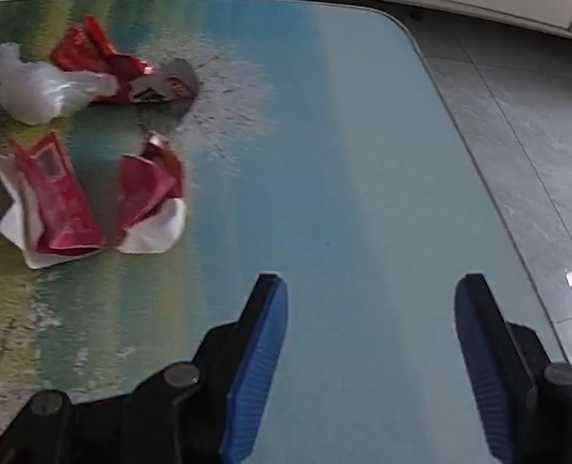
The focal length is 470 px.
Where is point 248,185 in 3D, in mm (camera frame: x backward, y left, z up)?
(-259, 21, 25)

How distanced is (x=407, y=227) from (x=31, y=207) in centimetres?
19.9

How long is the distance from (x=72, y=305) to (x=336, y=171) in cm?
16.5

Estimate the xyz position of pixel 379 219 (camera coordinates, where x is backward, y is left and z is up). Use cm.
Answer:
(-26.2, -5.3, 0.7)

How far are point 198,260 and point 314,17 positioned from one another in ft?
0.787

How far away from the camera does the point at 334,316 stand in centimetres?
22.5

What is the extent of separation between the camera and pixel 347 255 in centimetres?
24.5

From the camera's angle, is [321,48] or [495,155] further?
[495,155]

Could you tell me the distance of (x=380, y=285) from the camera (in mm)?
239

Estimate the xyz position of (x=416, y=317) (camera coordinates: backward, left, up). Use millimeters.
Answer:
(-231, -65, -45)

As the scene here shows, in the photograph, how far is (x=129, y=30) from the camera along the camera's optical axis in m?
0.313

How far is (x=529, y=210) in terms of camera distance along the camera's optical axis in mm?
940

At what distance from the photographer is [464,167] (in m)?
0.296

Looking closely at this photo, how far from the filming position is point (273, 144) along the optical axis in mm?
278

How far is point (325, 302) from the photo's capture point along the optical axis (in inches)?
9.01

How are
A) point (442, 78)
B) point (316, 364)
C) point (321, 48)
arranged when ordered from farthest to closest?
point (442, 78), point (321, 48), point (316, 364)

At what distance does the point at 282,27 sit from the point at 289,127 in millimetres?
109

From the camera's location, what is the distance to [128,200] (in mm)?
216

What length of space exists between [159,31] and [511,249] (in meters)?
0.286

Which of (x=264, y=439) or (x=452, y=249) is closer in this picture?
(x=264, y=439)

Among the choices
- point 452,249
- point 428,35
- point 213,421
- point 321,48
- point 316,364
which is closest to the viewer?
point 213,421

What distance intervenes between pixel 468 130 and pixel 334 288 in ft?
3.113

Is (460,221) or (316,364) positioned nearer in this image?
(316,364)
